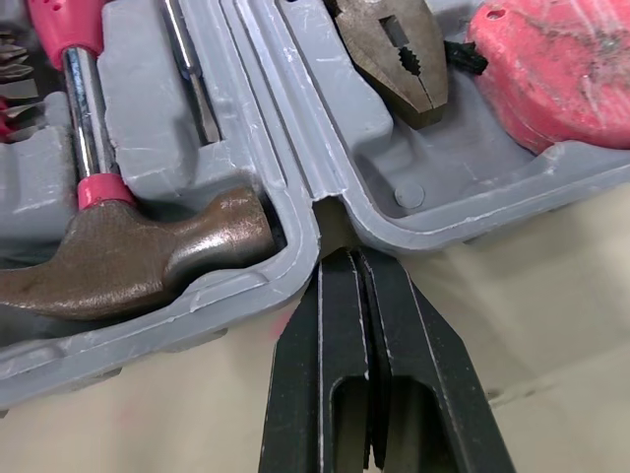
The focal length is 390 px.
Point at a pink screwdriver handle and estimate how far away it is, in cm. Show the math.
Location: (66, 24)
Edge pixels: (38, 34), (101, 34)
Apparent size = 101 - 38 = 63 px
Physical size: about 1.7 cm
Distance from the camera = focal length * physical size / apparent size = 390 * 1.7 / 63 = 10.5 cm
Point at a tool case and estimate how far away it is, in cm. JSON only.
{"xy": [309, 133], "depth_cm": 9.2}
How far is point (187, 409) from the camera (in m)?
0.09
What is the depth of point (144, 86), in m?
0.10
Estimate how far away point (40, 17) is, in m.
0.11
